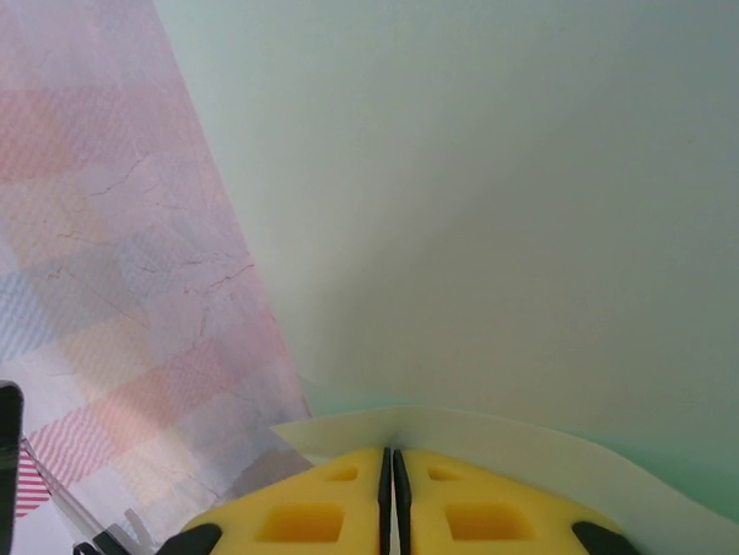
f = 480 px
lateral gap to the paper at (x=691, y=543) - 3.5 centimetres to the right
